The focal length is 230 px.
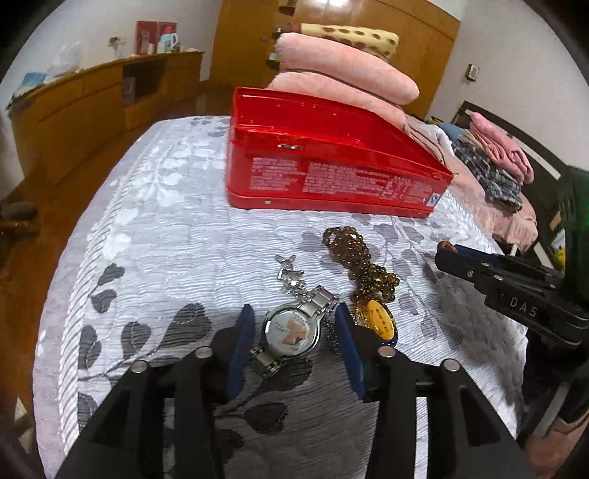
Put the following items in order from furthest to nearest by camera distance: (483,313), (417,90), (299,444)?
(417,90)
(483,313)
(299,444)

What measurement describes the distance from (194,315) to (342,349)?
8.1cm

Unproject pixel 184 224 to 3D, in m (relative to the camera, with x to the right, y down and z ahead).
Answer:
(-0.084, -0.020, 0.158)

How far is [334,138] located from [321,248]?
0.284 metres

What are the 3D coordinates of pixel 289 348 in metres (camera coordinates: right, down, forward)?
(-0.003, 0.048, 0.105)

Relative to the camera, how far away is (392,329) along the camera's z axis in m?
0.129

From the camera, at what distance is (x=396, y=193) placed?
20.7 cm

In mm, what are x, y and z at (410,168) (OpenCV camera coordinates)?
(110, -79, 186)

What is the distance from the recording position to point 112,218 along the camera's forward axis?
0.143 metres

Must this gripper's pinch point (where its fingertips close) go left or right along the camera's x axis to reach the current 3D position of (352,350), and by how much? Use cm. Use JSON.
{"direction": "right", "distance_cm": 2.3}

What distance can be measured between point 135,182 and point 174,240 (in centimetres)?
10.0

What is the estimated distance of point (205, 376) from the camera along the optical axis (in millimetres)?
64

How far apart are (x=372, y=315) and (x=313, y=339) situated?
0.140 feet

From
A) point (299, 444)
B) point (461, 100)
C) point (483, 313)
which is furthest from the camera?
point (461, 100)

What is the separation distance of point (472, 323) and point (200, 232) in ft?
0.816

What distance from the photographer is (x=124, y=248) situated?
129 mm

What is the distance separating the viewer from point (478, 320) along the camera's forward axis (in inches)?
6.18

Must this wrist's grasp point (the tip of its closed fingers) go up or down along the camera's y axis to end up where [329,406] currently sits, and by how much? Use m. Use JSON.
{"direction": "down", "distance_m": 0.046}

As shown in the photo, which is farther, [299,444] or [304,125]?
[304,125]

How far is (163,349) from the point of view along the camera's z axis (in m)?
0.097

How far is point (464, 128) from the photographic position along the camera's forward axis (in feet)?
5.643

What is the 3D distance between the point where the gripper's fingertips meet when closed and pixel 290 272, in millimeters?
29

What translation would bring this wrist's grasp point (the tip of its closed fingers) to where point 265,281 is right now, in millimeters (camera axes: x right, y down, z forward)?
(-18, -15, 12)

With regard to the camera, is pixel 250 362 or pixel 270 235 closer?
pixel 250 362

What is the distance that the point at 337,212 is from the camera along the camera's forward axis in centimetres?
21.1

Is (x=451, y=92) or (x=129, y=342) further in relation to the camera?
(x=451, y=92)

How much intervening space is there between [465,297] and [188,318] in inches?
9.32
